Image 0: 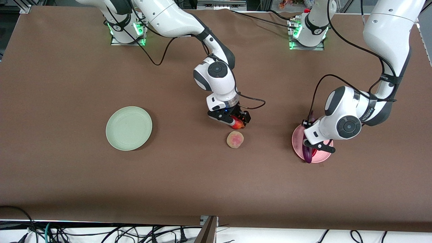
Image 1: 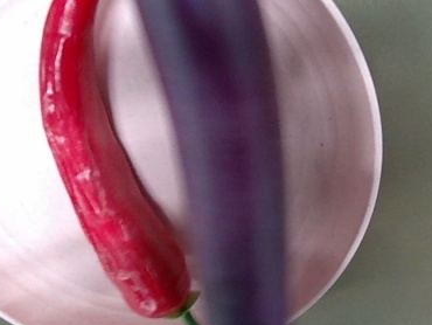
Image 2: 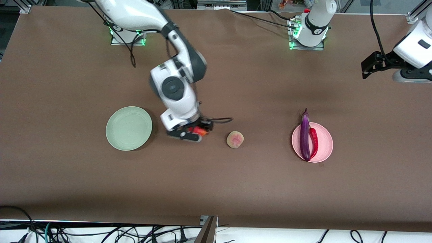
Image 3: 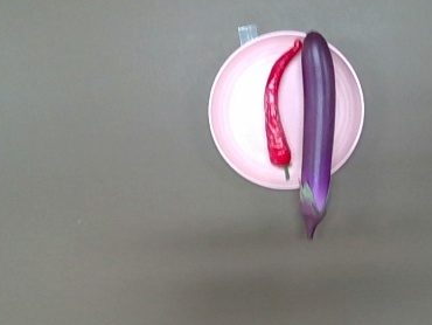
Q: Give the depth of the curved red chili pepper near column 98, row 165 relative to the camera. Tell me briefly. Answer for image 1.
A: Close to 7.0 in.
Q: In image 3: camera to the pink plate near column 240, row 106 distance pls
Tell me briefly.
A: I'd estimate 23.3 in.
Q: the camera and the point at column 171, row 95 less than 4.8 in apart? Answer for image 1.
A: no
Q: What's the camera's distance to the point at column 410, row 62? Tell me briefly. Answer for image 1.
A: Approximately 7.2 in.
